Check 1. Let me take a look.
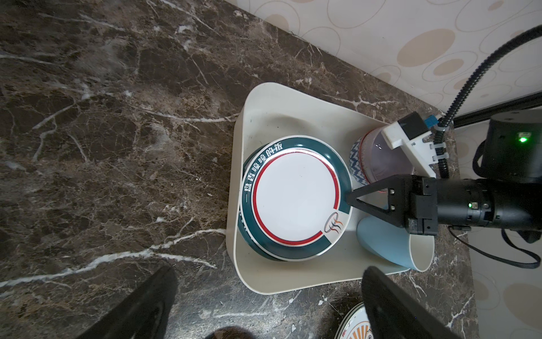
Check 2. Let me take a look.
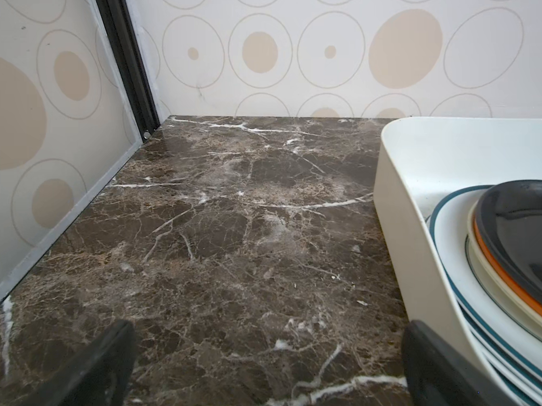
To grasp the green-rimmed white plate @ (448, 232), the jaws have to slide right.
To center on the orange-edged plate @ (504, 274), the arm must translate right.
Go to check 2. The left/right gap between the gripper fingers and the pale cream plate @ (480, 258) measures one hundred forty-five millimetres to the right.
